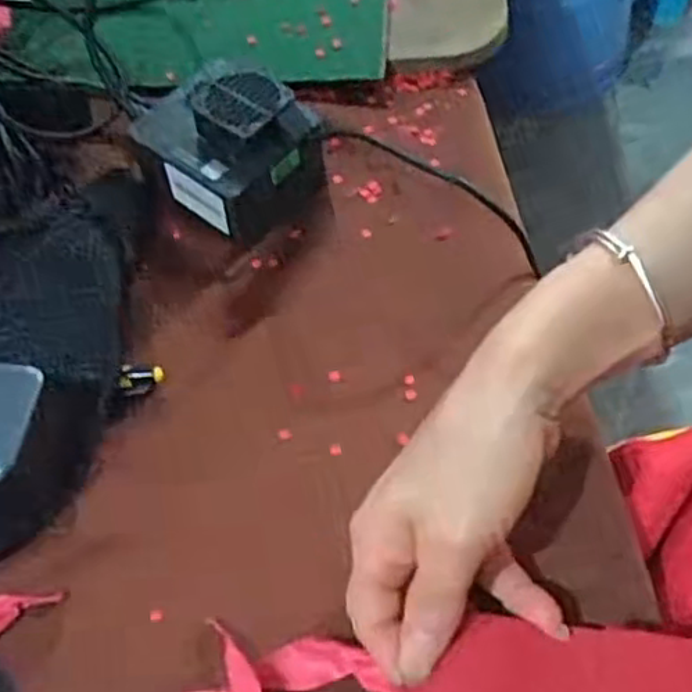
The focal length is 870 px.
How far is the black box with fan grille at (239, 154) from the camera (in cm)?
45.3
